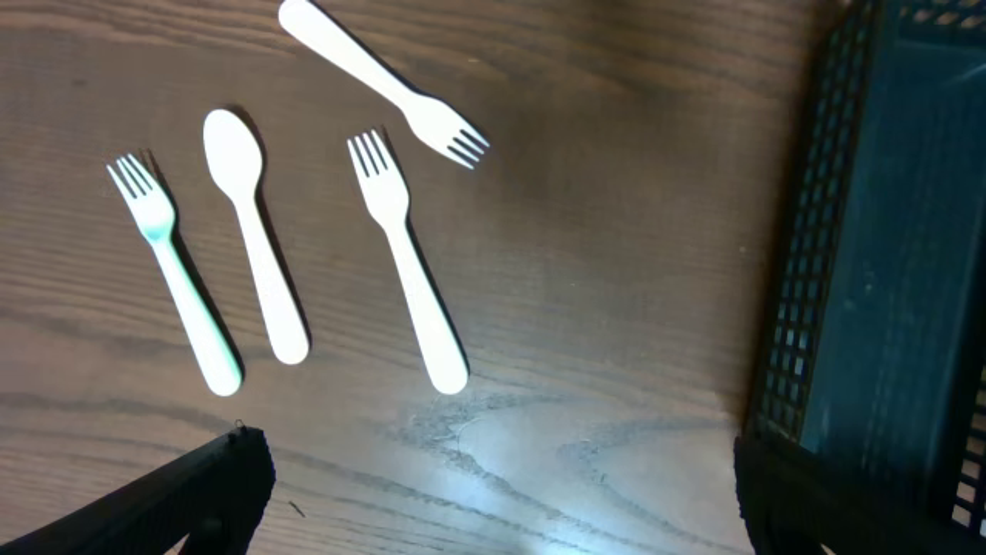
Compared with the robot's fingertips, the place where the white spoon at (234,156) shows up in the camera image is higher.
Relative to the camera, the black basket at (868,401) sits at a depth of 27.7cm.
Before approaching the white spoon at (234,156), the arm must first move 16.3cm left and 0.4cm up.
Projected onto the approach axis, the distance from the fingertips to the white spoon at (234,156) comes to 24.1cm.
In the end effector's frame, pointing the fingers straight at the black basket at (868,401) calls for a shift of 20.9cm right and 11.2cm down.
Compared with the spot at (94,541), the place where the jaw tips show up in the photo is higher.
